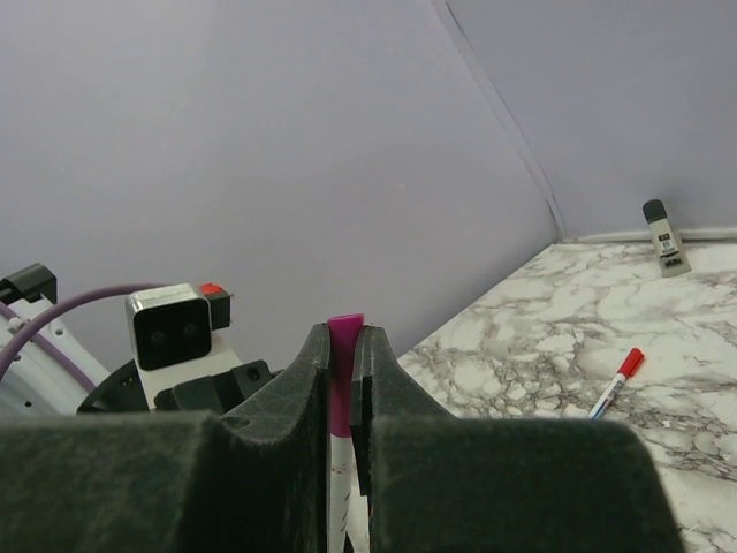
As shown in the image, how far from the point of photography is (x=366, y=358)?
0.110 meters

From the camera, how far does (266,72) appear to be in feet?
2.391

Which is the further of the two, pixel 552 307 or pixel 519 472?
pixel 552 307

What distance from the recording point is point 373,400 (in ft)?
0.279

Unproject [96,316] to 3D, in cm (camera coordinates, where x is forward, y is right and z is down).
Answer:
(68.1, -41.6, 5.7)

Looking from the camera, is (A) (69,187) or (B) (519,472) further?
(A) (69,187)

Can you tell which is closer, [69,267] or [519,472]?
[519,472]

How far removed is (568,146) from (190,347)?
0.744 meters

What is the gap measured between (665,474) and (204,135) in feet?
2.343

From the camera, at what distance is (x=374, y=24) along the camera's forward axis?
30.95 inches

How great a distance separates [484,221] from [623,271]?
281 millimetres

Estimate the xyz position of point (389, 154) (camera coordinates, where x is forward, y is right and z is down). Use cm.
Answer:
(80.9, 3.4, -22.0)

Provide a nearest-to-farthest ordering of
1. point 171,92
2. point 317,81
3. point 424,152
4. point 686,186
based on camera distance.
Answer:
point 686,186 → point 171,92 → point 317,81 → point 424,152

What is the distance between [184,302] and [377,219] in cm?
58.2

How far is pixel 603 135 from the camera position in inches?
28.07

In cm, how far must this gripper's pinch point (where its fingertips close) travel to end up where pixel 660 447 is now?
36.5

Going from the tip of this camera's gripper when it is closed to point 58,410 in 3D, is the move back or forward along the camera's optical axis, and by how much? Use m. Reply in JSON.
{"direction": "forward", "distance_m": 0.203}

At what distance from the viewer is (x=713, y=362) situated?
0.429 meters

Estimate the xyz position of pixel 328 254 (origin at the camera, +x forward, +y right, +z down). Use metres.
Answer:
(0.788, -0.072, -0.042)

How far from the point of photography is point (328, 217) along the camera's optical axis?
0.782 metres

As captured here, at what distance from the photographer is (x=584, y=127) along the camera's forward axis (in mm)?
737

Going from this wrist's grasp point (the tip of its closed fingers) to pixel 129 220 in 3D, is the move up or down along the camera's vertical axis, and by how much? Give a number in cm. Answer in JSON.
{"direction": "up", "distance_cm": 10.6}

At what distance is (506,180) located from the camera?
2.906 ft

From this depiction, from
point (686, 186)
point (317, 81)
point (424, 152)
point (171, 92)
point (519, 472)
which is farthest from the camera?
point (424, 152)

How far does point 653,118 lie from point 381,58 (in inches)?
17.40

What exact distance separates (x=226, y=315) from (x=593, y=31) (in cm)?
64.4

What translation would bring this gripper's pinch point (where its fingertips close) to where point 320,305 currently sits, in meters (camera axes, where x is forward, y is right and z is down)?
(0.643, -0.080, 0.029)
